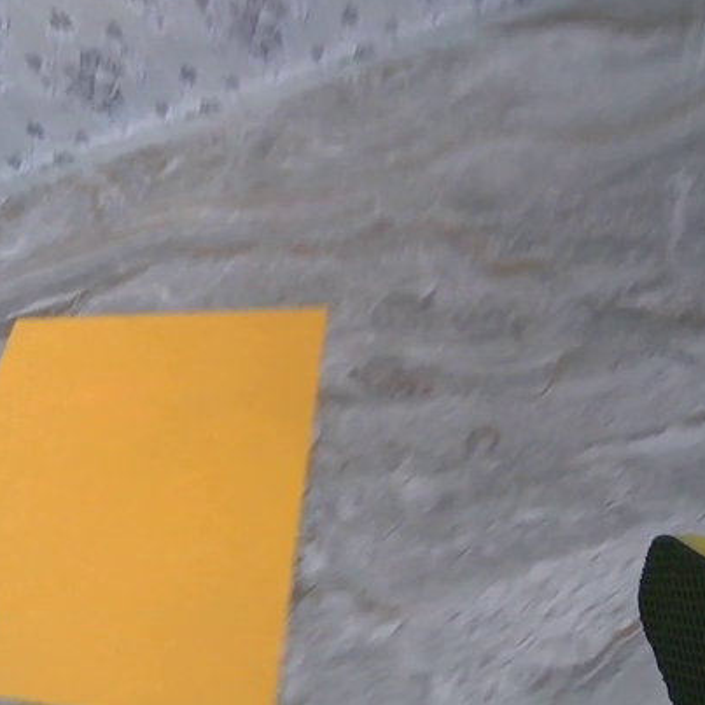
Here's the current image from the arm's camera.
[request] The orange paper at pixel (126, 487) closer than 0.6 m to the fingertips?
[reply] yes
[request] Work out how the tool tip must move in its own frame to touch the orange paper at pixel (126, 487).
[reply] left 0.085 m, then down 0.138 m, then forward 0.189 m
